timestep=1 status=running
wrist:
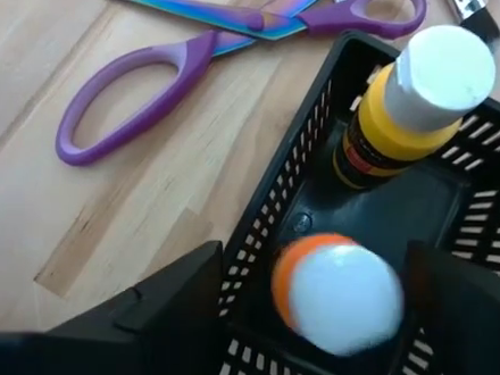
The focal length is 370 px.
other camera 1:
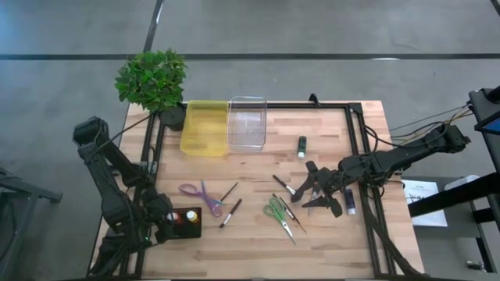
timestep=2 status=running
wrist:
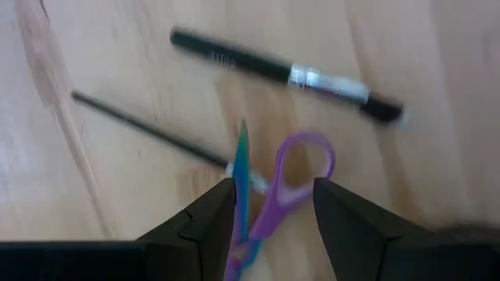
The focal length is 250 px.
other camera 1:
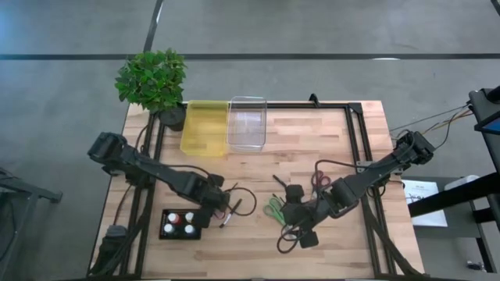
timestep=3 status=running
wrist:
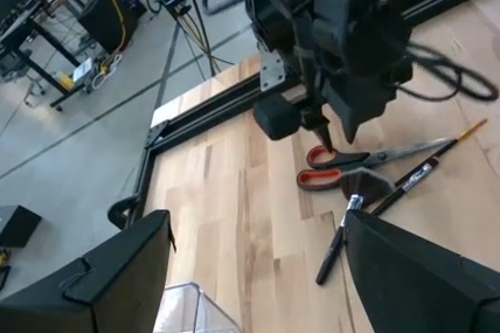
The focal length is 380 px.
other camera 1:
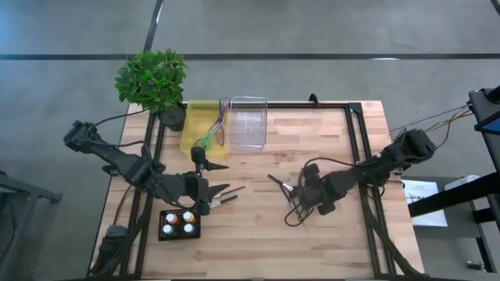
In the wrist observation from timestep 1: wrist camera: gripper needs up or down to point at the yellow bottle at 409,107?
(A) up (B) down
A
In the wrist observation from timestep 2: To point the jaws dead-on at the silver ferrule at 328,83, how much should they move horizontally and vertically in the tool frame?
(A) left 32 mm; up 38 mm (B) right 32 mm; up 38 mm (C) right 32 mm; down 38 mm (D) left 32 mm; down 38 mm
B
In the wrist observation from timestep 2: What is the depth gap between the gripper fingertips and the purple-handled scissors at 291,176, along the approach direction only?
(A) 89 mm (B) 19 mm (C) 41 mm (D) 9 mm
C
